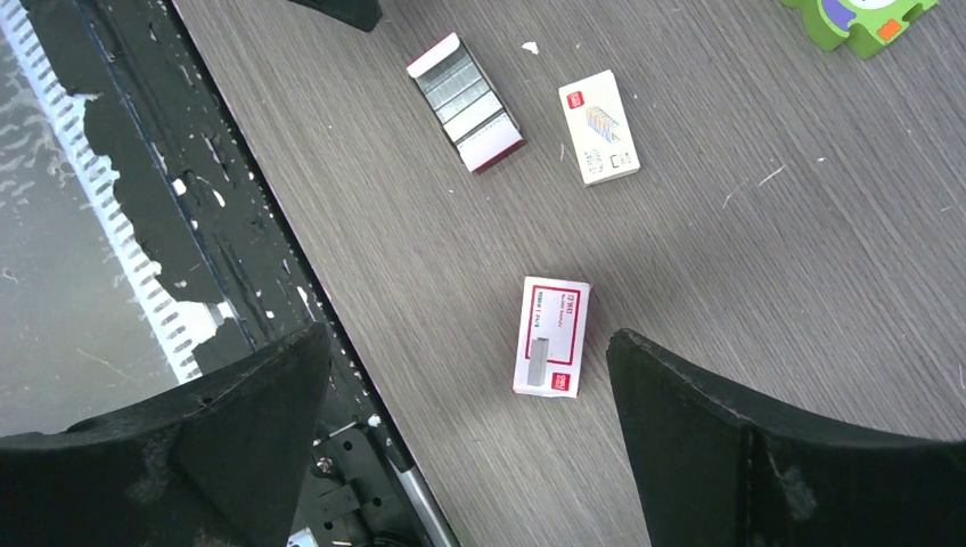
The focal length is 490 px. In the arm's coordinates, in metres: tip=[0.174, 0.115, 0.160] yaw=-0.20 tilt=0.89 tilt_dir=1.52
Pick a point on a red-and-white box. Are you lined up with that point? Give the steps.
Red-and-white box: at (555, 299)
Going straight down, the gripper lands at: (518, 309)
Offset right in the image ≈ 0.023 m
Offset up in the image ≈ 0.007 m
Image right, in the arm's axes = (cos(yaw), sin(yaw)) = (cos(-0.20), sin(-0.20)) = (0.980, -0.199)
Image up, in the arm's axes = (-sin(yaw), cos(yaw)) = (0.199, 0.980)
Move = offset right × image right + offset up × image up = 0.023 × (0.980, -0.199) + 0.007 × (0.199, 0.980) = (0.024, 0.002) m
Target = tip + move = (0.174, 0.115) + (0.024, 0.002) = (0.198, 0.117) m
Length of the move = √(0.024² + 0.002²) = 0.024 m
Lined up (within 0.02 m)? 0.024 ≥ 0.02, so no
